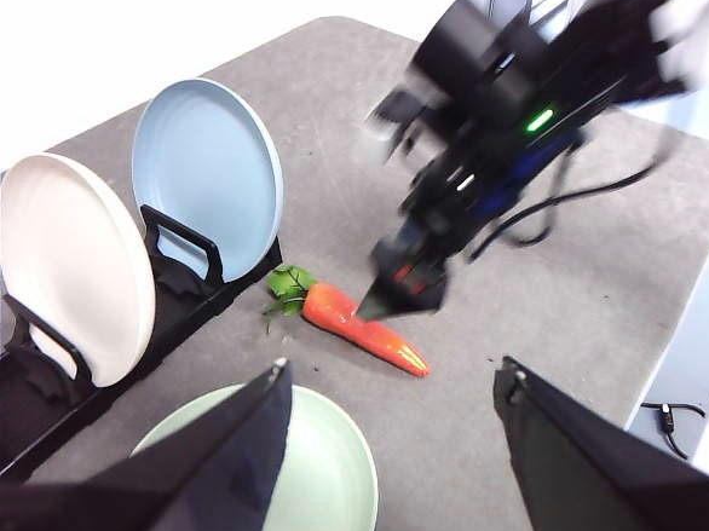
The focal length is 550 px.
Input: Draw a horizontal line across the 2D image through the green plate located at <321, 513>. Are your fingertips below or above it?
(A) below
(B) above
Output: B
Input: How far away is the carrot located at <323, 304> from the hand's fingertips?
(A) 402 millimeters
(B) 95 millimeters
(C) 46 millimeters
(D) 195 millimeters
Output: A
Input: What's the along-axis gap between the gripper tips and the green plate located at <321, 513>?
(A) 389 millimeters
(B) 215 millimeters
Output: B
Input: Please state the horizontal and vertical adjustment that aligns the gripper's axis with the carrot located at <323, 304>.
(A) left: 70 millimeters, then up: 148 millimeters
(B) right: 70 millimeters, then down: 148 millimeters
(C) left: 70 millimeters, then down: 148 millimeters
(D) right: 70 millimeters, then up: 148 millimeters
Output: C
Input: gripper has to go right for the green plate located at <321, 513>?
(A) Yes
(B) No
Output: B
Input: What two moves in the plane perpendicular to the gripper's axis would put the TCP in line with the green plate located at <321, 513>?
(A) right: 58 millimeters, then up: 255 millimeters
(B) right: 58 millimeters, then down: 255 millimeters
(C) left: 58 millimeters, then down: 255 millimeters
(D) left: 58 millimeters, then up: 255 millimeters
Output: C
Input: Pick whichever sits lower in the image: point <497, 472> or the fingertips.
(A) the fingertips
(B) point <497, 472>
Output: B
